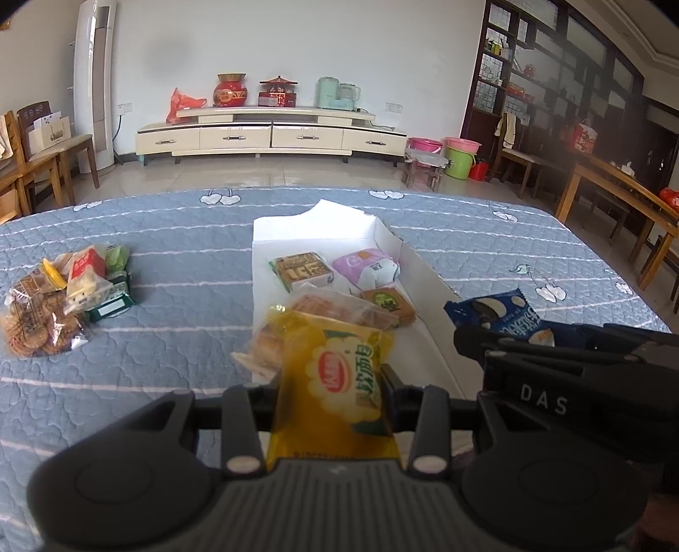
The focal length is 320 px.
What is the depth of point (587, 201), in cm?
320.2
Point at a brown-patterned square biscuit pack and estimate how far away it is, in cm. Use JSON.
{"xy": [302, 271], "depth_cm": 32.0}
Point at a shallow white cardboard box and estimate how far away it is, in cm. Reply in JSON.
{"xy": [425, 272], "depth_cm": 31.5}
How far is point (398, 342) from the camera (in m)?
0.282
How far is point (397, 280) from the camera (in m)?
0.354
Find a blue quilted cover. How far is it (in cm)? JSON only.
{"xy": [170, 255], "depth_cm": 35.2}
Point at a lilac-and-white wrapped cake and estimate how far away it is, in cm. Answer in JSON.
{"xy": [367, 268], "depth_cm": 32.6}
